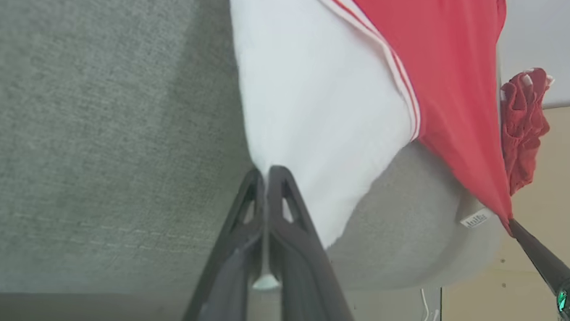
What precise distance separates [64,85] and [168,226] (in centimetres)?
6.5

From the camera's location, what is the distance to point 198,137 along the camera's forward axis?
142 mm

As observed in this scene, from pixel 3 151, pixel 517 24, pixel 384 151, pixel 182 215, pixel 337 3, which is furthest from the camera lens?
pixel 517 24

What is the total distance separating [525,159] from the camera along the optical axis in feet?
1.71

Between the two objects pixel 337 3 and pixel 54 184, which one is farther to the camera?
pixel 337 3

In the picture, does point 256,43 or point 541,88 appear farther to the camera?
point 541,88

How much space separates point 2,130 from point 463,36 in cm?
35.7

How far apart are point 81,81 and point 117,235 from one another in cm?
5.7

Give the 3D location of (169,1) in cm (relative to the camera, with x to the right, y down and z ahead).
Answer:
(-4.3, -5.9, 12.7)

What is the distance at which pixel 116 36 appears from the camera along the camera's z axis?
11.4 centimetres

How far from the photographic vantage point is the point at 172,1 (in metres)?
0.13

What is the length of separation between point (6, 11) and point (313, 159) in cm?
12.6

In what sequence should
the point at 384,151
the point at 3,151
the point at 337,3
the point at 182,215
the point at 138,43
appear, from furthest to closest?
the point at 384,151 > the point at 337,3 > the point at 182,215 > the point at 138,43 > the point at 3,151

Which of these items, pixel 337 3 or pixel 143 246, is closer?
pixel 143 246

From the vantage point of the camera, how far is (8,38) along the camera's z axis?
0.09m

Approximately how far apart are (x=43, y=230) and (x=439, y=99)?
269 millimetres

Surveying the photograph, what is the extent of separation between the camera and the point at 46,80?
99 mm

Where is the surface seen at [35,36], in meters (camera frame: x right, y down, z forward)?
(-0.072, -0.036, 0.095)

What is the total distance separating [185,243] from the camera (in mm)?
148

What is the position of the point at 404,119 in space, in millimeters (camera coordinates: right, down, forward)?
(78, -27, 237)

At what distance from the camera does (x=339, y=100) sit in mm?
182

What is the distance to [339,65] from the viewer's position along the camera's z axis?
0.18m

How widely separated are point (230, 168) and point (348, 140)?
0.234 feet
